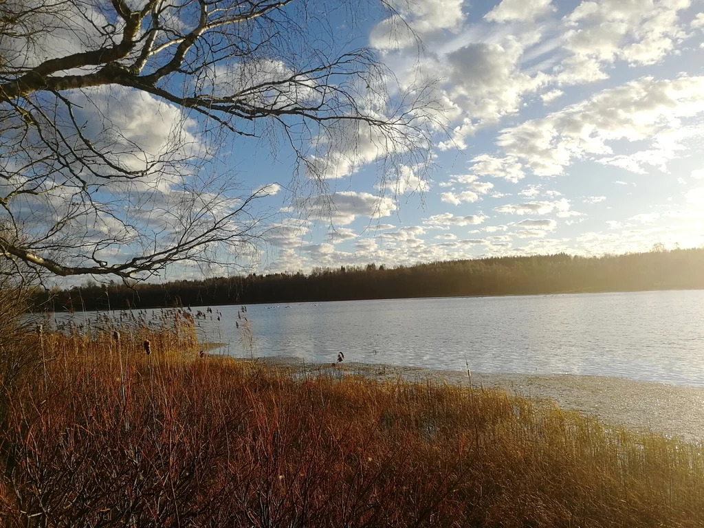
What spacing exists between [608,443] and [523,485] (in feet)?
6.37

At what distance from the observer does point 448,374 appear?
42.3 feet

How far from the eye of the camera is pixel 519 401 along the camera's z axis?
8.32 metres

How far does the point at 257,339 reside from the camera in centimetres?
2341

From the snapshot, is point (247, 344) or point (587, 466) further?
point (247, 344)

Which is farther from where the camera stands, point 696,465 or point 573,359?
point 573,359

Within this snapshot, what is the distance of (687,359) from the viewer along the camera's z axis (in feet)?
48.1

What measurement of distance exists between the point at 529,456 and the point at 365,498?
328 cm

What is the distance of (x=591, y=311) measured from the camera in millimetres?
34750

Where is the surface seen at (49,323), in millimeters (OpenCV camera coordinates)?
(-3319, 652, 5195)

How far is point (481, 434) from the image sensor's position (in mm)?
6570

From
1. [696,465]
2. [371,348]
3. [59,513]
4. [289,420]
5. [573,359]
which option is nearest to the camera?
[59,513]

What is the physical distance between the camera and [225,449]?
3473 mm

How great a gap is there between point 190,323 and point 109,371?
7.50 m

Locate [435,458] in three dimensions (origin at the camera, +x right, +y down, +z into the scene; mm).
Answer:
(952, 2213, 5402)

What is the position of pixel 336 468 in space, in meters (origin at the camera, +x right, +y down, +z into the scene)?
(-0.11, 1.44, 3.34)

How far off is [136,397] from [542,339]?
63.9ft

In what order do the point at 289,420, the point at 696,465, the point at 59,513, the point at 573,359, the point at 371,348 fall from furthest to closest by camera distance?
the point at 371,348 > the point at 573,359 > the point at 696,465 > the point at 289,420 > the point at 59,513

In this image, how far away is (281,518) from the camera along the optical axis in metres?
2.44

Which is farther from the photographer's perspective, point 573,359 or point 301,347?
point 301,347

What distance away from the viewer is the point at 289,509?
260 cm

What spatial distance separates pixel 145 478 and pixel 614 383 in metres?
11.8

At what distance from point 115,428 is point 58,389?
1.43 m
